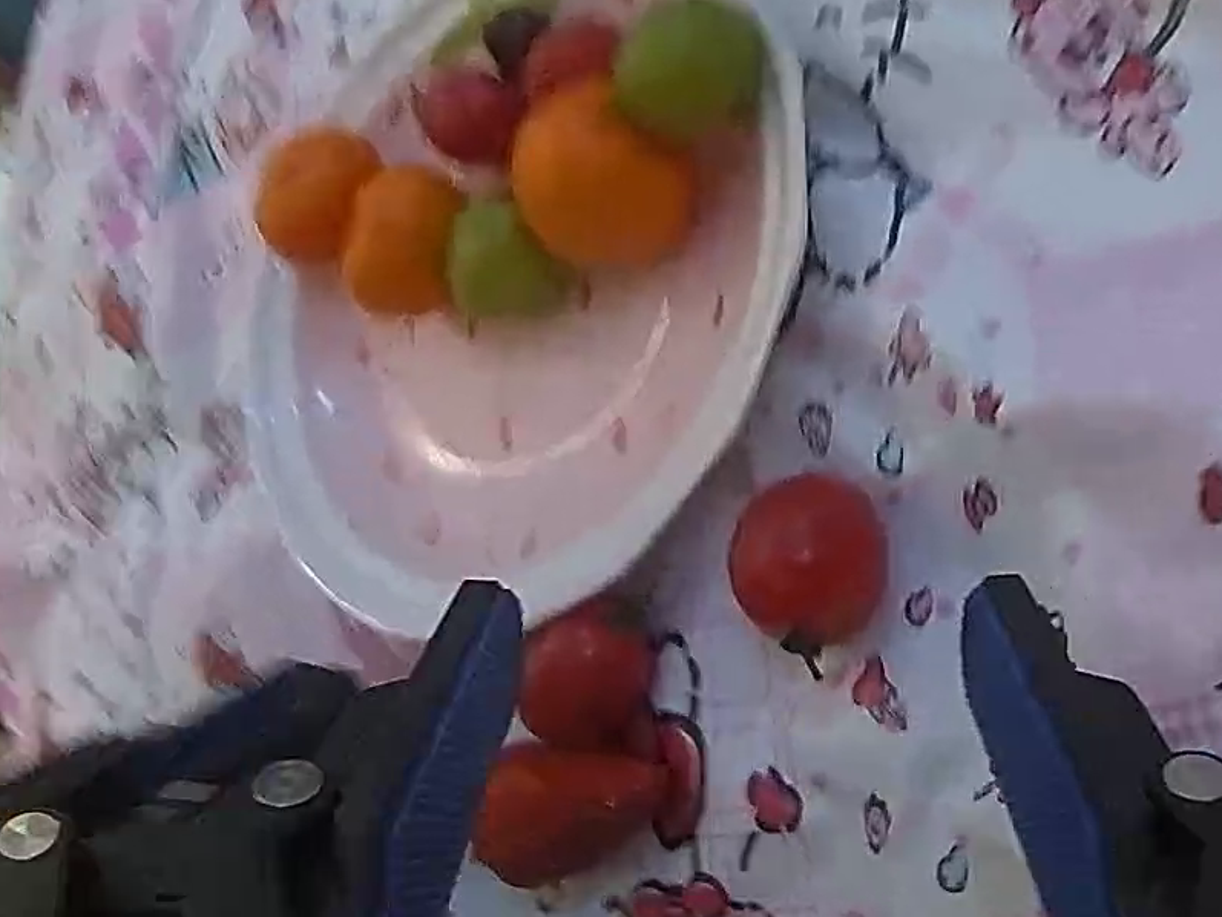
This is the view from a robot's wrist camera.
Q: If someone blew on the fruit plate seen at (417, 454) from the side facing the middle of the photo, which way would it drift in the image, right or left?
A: left
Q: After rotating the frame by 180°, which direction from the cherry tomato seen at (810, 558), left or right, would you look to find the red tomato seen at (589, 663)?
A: right
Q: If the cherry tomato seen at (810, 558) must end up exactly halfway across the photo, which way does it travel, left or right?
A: left
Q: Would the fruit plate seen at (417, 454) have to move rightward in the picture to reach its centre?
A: yes
